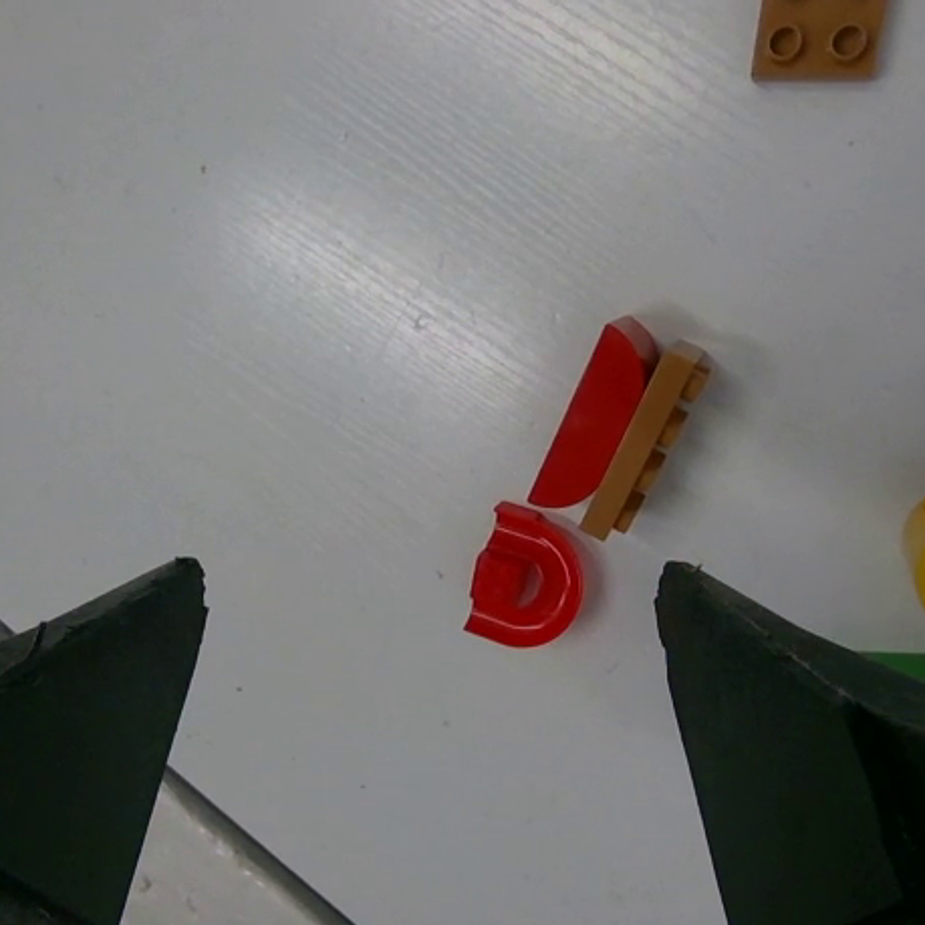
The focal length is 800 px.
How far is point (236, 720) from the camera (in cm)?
38.4
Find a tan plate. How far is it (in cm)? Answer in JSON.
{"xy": [651, 436], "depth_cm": 23.9}
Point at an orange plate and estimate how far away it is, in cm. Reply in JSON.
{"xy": [821, 37], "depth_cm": 21.5}
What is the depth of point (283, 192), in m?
0.299
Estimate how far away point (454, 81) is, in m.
0.263
